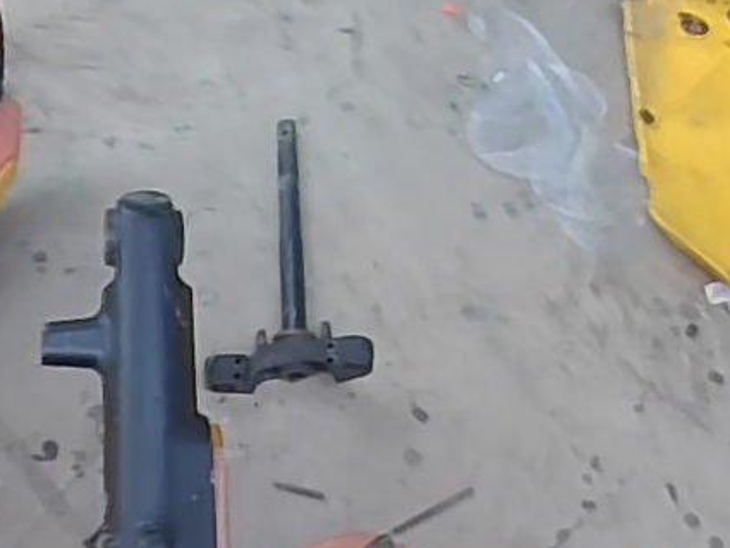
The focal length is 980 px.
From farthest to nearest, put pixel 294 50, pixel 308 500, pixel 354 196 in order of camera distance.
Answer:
pixel 294 50, pixel 354 196, pixel 308 500

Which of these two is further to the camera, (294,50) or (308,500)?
(294,50)

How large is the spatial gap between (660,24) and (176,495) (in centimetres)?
123.8

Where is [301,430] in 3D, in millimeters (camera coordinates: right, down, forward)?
(-67, 161, 1008)

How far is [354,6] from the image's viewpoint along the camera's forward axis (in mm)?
1342

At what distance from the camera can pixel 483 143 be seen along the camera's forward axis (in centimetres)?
123.4

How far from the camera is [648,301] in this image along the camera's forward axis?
3.753 feet

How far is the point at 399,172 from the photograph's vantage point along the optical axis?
120.8cm

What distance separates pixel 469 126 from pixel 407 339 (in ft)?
1.072

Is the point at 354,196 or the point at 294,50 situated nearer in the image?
the point at 354,196

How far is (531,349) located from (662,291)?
0.599 ft

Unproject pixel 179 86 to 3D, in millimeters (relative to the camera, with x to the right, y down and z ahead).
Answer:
(-244, -245, 1264)

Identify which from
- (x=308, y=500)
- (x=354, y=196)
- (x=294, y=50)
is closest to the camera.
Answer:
(x=308, y=500)

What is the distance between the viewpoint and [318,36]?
131.6 centimetres

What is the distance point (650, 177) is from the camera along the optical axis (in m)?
1.234

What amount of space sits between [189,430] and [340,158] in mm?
878

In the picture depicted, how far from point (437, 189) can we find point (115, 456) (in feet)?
2.907

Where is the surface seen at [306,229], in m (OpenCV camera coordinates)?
(-0.071, -0.054, 1.156)

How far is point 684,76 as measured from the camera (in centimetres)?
133.2

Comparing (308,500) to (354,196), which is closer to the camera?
(308,500)

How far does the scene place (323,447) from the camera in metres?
1.002

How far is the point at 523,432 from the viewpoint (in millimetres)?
1033

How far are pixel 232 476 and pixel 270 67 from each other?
1.840ft
